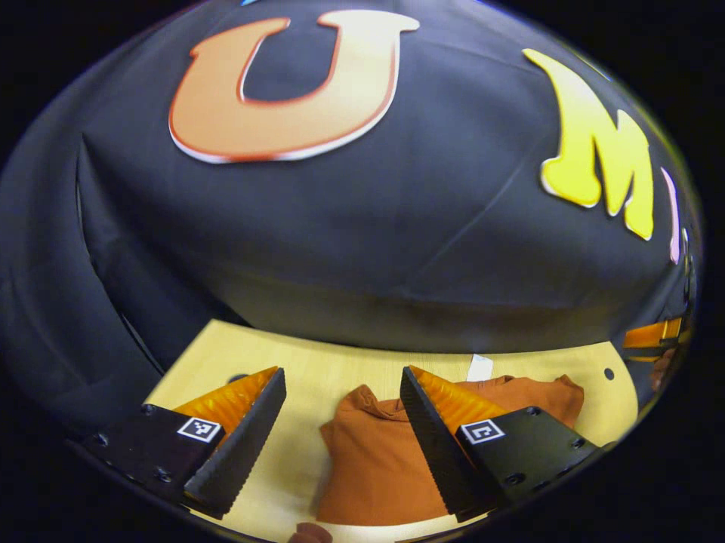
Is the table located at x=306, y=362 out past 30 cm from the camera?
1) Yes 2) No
1)
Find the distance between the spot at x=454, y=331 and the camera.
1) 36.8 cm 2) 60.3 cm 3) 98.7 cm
1)
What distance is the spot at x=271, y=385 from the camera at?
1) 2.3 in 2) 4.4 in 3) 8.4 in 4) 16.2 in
2)
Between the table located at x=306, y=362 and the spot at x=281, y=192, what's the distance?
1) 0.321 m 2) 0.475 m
1)
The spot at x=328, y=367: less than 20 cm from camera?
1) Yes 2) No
2)
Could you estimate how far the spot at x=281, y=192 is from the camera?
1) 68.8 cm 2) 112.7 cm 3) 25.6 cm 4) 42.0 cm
3)
